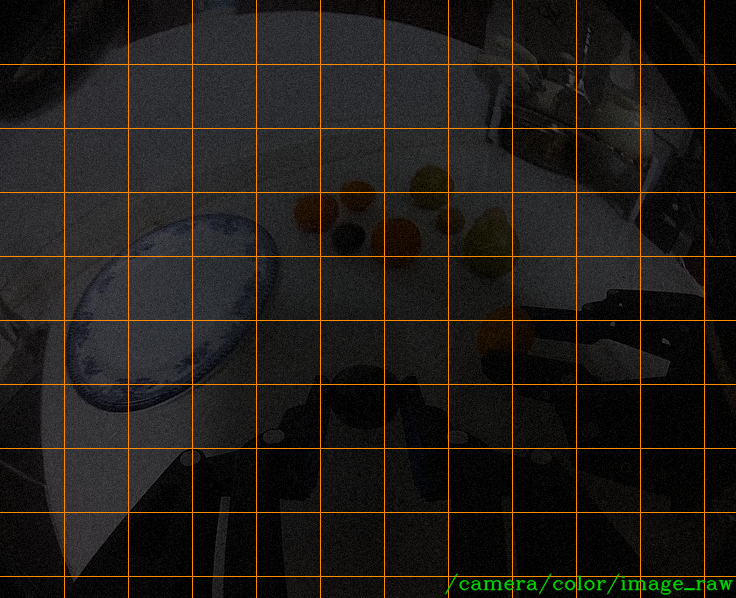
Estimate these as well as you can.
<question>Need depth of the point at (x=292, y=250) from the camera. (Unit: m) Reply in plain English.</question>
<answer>About 0.240 metres from the camera.</answer>
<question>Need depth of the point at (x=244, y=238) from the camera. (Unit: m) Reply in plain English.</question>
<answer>Close to 0.233 metres.</answer>
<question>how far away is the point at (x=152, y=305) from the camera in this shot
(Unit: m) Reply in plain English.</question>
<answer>Approximately 0.190 metres.</answer>
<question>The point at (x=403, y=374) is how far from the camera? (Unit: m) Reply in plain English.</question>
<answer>0.168 metres, roughly.</answer>
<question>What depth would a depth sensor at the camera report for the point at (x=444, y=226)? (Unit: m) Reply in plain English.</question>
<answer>Maybe 0.253 metres.</answer>
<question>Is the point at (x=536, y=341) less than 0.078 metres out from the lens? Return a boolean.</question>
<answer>false</answer>
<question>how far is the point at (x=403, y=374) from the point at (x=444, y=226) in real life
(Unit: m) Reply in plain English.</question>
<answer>Estimated: 0.156 metres.</answer>
